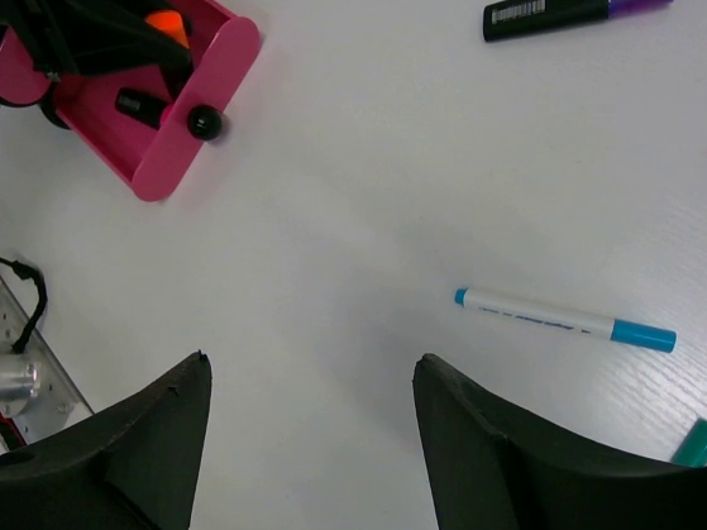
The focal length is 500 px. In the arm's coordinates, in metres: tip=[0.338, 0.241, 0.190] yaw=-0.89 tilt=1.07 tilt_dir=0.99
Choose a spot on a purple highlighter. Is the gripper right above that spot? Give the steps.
Purple highlighter: pixel (569, 4)
Spot straight below the gripper: (467, 360)
Error right in the picture ≈ 0.076 m
Error up in the picture ≈ 0.215 m
Picture right, in the arm's axes = (cos(yaw), sin(yaw)) = (cos(-0.89), sin(-0.89)) = (0.629, -0.777)
Picture up, in the arm's axes = (-sin(yaw), cos(yaw)) = (0.777, 0.629)
Move = error right · picture right + error up · picture up = 0.076 · (0.629, -0.777) + 0.215 · (0.777, 0.629) = (0.215, 0.076) m
Goal = tip + move = (0.338, 0.241) + (0.215, 0.076) = (0.553, 0.317) m
Distance to move = √(0.215² + 0.076²) = 0.228 m
Lined up (within 0.02 m)? 0.228 ≥ 0.02, so no
